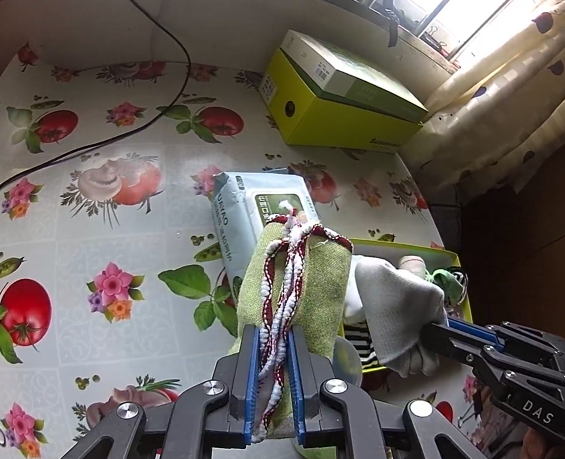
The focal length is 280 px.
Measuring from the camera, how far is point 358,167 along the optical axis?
460mm

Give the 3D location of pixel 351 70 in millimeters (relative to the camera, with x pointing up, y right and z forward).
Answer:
(222, 95, 329)

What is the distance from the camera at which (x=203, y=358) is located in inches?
9.03

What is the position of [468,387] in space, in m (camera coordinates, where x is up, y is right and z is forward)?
(-0.263, 0.335, 0.347)

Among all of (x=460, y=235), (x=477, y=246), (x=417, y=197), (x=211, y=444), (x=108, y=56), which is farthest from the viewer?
(x=477, y=246)

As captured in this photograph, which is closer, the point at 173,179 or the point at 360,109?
the point at 173,179

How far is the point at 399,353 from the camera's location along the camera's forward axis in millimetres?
156

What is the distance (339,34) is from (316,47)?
13.7cm

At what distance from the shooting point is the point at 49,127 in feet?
0.86

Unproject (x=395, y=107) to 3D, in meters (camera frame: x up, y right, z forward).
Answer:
(0.203, 0.184, 0.395)

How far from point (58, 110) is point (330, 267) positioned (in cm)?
42.6

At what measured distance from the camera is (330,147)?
0.46 metres

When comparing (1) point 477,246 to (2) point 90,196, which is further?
(1) point 477,246

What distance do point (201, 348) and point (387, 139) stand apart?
46.9cm

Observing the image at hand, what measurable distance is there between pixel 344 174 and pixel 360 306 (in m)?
0.24

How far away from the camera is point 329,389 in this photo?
0.07 metres

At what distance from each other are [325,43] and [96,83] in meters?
0.37

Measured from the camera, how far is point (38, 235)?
20.7 cm

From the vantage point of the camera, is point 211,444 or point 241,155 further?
point 241,155

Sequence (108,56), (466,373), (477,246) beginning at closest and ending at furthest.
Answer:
(108,56) → (466,373) → (477,246)

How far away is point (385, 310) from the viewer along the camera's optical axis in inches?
6.21

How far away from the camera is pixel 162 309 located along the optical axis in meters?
0.23

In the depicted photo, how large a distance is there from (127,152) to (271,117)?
23.6 centimetres
